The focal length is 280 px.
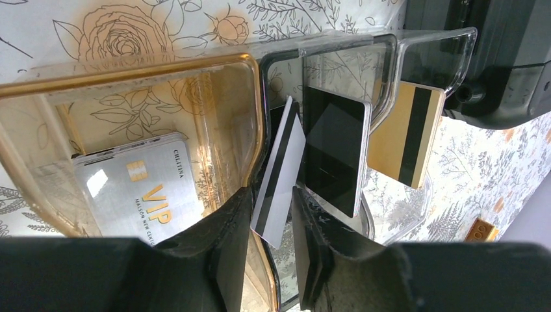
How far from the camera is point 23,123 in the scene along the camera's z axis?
0.403 feet

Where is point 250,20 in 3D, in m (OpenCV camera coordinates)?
(-0.015, -0.080, 0.160)

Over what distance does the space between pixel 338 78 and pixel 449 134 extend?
0.23 meters

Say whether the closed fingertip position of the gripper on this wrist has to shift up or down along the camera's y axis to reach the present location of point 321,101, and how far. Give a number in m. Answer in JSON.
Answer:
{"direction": "up", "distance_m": 0.058}

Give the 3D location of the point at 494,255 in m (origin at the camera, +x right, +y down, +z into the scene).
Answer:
(0.025, 0.011, 0.032)

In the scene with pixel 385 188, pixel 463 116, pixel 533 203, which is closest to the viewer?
pixel 463 116

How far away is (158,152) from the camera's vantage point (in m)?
0.15

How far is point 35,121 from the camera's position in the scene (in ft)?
0.41

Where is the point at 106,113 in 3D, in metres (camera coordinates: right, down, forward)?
(-0.085, -0.023, 0.139)

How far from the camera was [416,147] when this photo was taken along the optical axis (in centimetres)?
22.5

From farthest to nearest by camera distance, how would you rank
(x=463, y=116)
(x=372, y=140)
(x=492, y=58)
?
(x=372, y=140) > (x=463, y=116) > (x=492, y=58)

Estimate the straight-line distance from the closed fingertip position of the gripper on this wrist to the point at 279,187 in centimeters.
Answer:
1.9

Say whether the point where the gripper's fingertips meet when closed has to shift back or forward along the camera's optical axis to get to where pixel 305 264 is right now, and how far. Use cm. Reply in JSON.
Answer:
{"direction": "back", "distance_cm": 6.5}

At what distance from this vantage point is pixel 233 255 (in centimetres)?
8.3

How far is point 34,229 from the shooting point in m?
0.14

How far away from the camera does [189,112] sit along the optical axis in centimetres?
16.1

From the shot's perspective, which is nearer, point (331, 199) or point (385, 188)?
point (331, 199)

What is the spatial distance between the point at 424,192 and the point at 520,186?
1.634 ft

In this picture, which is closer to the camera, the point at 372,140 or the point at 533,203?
the point at 372,140

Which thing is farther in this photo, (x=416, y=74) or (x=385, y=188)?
(x=385, y=188)

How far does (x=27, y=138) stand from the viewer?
12.6cm

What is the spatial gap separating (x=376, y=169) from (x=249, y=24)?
0.577ft

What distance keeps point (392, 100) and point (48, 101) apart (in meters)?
0.17

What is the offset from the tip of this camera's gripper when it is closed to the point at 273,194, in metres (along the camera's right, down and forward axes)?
(0.000, 0.001, 0.012)

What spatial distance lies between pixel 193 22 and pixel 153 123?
0.06m

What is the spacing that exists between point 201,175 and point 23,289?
153mm

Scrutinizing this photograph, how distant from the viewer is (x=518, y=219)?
0.80 m
